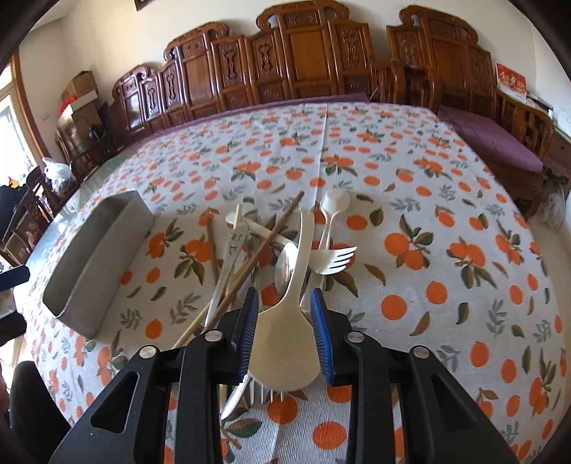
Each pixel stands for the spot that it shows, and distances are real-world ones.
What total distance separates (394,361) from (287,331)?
0.267 feet

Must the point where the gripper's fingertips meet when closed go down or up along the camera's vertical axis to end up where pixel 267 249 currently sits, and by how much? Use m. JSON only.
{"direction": "up", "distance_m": 0.029}

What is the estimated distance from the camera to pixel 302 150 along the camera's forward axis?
1.100 feet

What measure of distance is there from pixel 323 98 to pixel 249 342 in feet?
3.90

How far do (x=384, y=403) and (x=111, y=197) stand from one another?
40.8 cm

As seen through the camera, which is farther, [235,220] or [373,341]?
[235,220]

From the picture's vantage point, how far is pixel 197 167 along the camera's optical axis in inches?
14.71

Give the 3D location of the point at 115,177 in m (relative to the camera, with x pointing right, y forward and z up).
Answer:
(-0.531, 0.520, 0.199)

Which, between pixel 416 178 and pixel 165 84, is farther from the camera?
pixel 165 84

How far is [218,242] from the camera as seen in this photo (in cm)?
22.8

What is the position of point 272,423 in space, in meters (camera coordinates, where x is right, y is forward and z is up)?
(-0.008, 0.107, -0.120)

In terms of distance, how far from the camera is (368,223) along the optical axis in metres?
0.21

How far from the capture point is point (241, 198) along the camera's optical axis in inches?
10.70

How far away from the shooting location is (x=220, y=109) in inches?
45.94

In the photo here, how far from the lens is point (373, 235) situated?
0.641ft

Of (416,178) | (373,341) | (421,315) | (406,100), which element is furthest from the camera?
(406,100)

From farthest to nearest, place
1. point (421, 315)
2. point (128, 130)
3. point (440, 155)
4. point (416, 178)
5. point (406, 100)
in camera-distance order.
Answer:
1. point (128, 130)
2. point (406, 100)
3. point (440, 155)
4. point (416, 178)
5. point (421, 315)

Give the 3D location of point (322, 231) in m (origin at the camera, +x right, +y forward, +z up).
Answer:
(0.037, 0.211, 0.009)

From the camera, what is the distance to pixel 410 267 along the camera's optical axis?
16.5cm

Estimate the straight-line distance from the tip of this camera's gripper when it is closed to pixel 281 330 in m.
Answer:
0.02

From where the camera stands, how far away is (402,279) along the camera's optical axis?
0.526 feet

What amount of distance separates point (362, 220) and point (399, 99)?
58.9 centimetres

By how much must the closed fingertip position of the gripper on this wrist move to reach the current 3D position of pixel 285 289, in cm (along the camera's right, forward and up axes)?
(0.0, 3.9, -0.1)

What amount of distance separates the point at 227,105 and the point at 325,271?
1361mm

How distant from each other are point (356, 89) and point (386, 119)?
78.4cm

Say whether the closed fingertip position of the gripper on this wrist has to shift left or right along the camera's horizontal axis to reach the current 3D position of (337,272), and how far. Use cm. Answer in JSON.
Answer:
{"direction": "right", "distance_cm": 3.9}

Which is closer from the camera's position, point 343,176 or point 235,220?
point 235,220
